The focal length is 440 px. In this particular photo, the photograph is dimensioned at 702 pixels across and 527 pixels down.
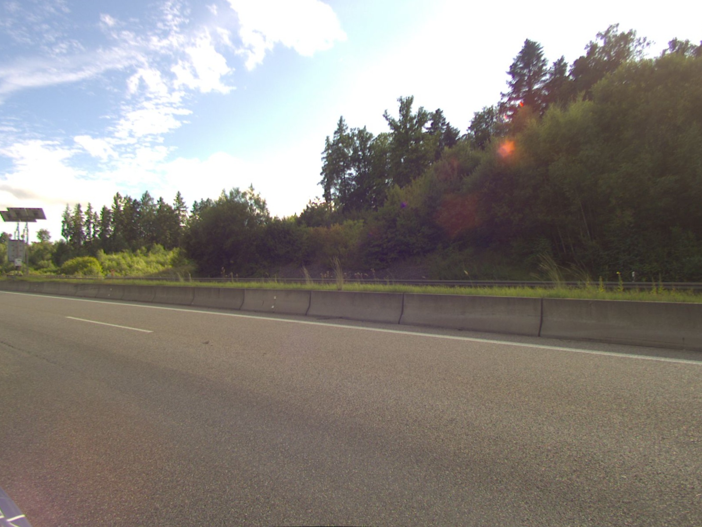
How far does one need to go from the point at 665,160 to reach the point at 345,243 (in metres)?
26.8

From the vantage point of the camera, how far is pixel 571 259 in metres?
31.0

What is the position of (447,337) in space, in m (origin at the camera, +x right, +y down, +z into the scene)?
(2.05, 1.54, 9.47)

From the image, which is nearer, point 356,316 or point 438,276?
point 356,316

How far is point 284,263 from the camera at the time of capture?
50.9 metres

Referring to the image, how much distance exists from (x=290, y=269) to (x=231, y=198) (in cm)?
1278

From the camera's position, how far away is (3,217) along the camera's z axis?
1564 inches

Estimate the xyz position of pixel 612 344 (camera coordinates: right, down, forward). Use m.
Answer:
(4.88, 1.47, 8.47)

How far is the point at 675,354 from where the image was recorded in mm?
7567

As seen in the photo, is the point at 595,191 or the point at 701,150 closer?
the point at 701,150

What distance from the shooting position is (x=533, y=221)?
29930 mm

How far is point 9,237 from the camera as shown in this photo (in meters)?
40.0

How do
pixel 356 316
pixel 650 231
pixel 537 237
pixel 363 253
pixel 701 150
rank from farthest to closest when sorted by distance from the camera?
pixel 363 253 → pixel 537 237 → pixel 650 231 → pixel 701 150 → pixel 356 316

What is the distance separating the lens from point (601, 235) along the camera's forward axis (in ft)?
103

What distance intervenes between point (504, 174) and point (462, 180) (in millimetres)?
8400

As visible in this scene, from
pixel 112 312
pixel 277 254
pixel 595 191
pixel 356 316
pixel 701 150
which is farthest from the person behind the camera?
pixel 277 254

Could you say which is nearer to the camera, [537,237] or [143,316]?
[143,316]

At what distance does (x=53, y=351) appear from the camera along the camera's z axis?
830cm

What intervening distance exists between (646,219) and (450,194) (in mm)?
16061

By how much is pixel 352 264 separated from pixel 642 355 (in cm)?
3711

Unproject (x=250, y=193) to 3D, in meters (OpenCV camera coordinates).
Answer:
(-12.95, -8.72, 55.51)

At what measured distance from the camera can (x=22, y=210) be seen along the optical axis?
37.6 meters

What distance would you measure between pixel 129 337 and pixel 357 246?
33058 millimetres
